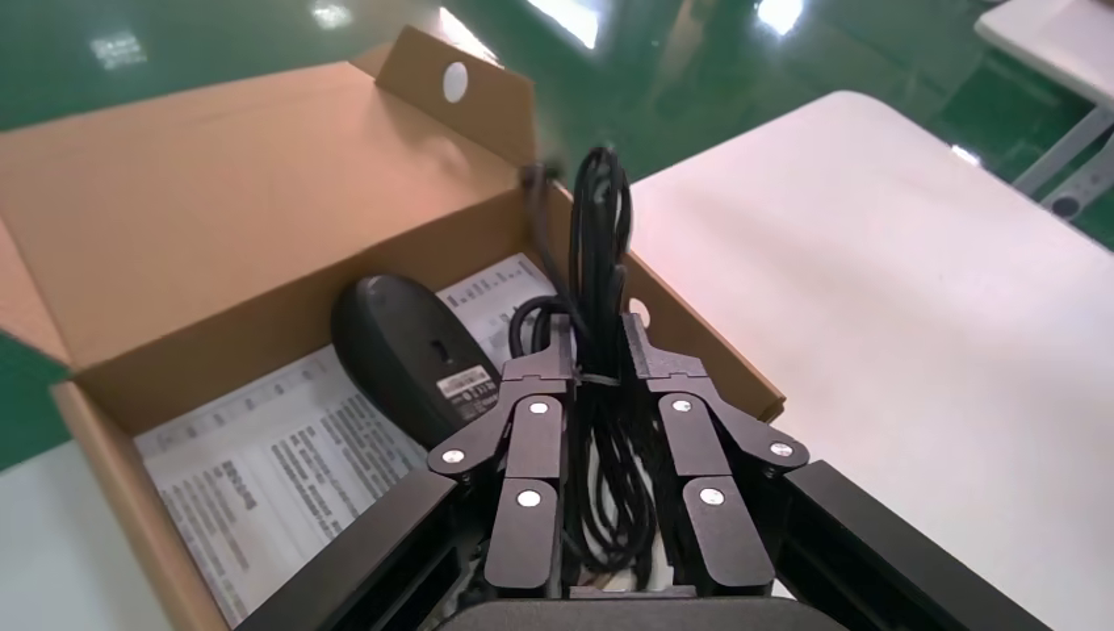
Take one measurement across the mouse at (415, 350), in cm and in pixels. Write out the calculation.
True size ≈ 5.5 cm
Edges: (363, 393), (457, 317)
Size in the image = √((457 − 363)² + (393 − 317)²) = 121 px
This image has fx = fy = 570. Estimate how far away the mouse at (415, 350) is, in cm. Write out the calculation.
Depth = focal length × true size ÷ size in the image = 570 × 5.5 ÷ 121 = 25.9 cm
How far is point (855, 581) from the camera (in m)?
0.088
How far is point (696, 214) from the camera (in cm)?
40.6
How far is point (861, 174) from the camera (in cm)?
49.3
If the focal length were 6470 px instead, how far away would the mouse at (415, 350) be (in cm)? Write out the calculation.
Depth = focal length × true size ÷ size in the image = 6470 × 5.5 ÷ 121 = 294.1 cm
